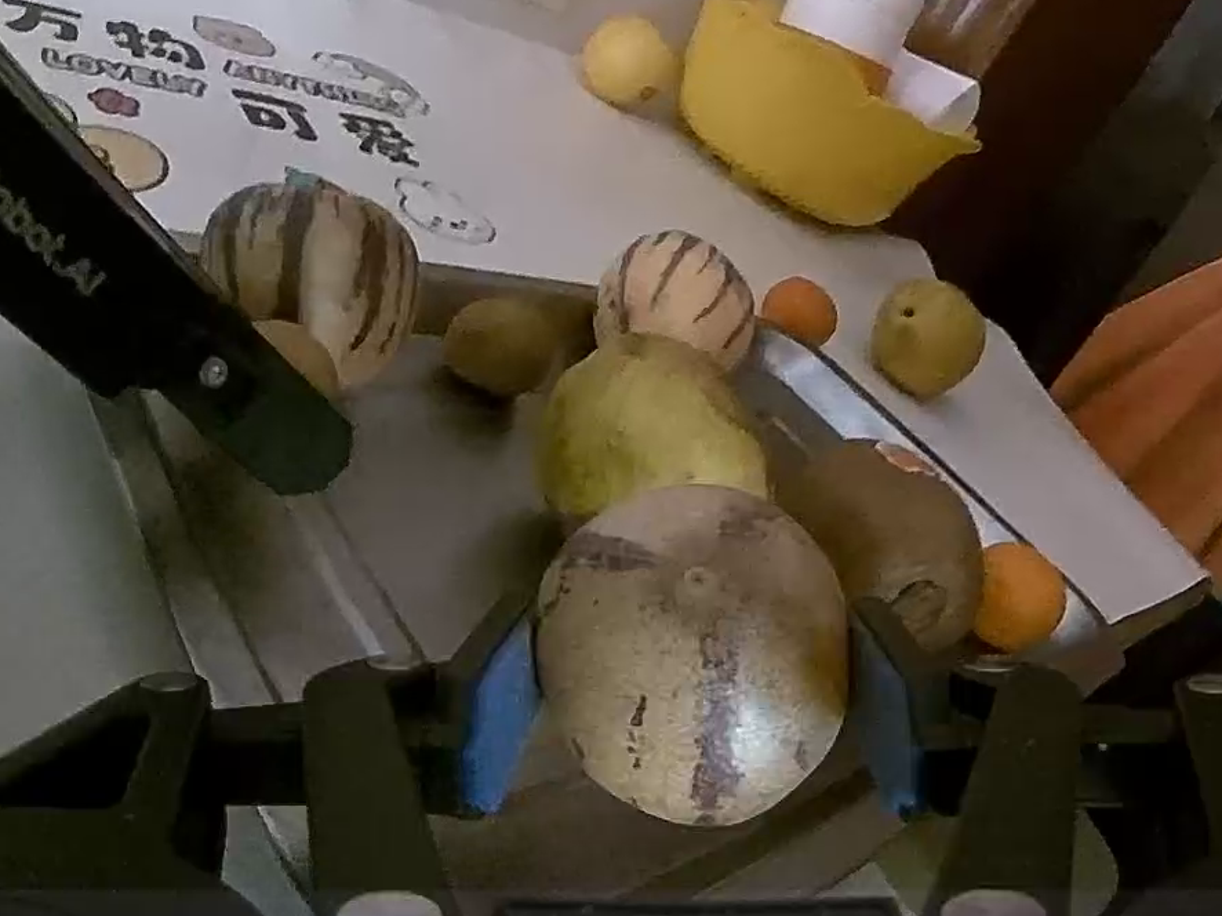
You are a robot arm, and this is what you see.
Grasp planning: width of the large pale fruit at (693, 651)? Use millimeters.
The large pale fruit at (693, 651): about 40 mm.
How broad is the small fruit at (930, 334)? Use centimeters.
I'd say 5.3 cm.
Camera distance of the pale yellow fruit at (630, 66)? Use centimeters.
60.5 cm or so.
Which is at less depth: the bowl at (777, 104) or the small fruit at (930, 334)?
The small fruit is nearer the lens.
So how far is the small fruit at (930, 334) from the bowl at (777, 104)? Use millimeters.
Just about 192 mm.
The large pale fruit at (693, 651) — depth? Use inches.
Roughly 4.8 in from the viewpoint.
